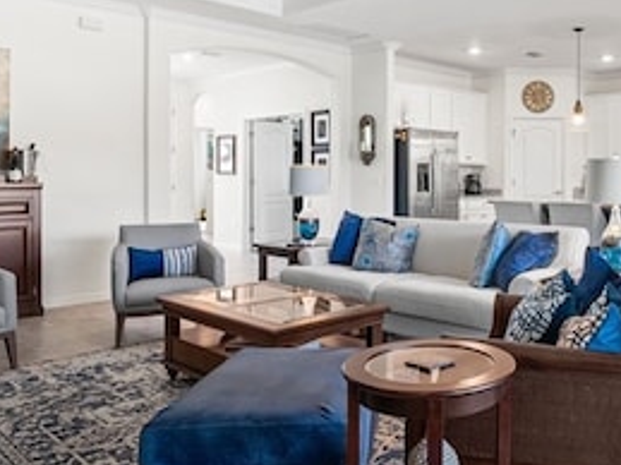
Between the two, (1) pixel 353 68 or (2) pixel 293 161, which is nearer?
(1) pixel 353 68

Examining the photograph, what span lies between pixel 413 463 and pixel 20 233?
15.5 feet

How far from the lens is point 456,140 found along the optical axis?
887cm

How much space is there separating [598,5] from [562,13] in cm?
38

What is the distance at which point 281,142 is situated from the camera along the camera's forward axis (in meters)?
9.66

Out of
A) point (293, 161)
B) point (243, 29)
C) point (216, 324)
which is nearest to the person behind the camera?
point (216, 324)

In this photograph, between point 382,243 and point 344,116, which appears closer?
point 382,243

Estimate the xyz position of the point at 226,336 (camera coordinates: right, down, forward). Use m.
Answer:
(-0.41, 0.57, 3.94)

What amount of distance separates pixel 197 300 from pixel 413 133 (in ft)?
16.3

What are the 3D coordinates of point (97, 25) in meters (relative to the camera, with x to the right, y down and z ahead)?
(-1.77, -1.84, 6.26)

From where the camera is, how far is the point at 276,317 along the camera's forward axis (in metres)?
3.55

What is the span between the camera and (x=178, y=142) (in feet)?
38.3

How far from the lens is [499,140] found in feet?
29.4

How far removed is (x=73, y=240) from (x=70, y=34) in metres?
1.78

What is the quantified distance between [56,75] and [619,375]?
18.2 ft

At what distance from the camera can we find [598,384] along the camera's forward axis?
1.91 meters

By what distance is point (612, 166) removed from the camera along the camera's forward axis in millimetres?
3200

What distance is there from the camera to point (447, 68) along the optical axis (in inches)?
354

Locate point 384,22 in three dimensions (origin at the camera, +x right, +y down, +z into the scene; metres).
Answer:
(0.75, -2.06, 6.32)

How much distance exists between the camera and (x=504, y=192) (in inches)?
354

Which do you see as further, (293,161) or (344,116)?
(293,161)

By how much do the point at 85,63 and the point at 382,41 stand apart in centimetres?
294

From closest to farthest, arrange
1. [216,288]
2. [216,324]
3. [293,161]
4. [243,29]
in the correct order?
[216,324], [216,288], [243,29], [293,161]
